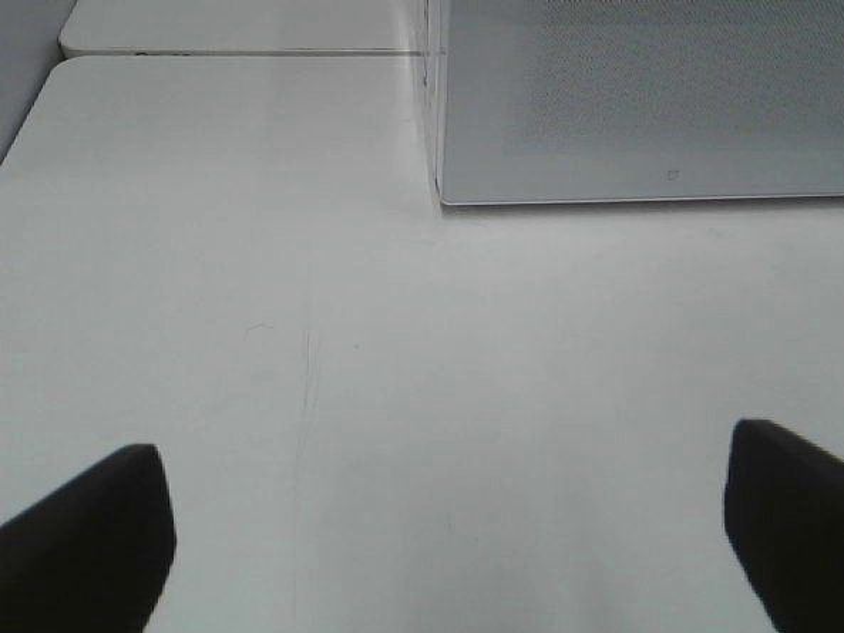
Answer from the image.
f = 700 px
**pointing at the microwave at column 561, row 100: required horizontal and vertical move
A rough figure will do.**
3 inches to the right; 1 inch up

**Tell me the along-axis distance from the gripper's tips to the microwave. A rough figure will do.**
15 inches

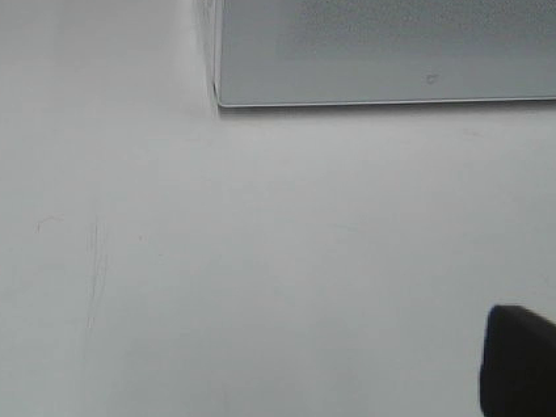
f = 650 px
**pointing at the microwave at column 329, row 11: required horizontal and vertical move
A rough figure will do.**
3 inches to the right; 1 inch up

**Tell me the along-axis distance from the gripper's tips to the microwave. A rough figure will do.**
15 inches

